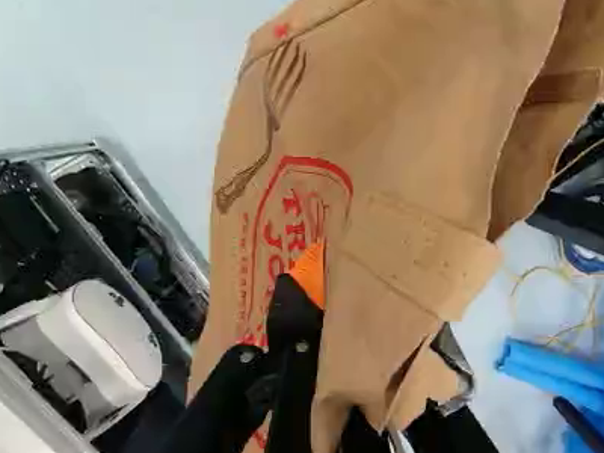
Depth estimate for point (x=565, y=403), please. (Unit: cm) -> About 109.9cm from the camera.
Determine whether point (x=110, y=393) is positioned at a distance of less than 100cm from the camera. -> yes
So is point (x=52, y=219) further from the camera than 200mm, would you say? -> yes
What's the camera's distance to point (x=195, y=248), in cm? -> It's 87.0cm away.
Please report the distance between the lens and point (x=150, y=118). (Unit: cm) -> That's 77.9cm.
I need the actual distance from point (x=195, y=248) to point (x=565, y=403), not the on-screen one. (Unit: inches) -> Just about 47.8in.
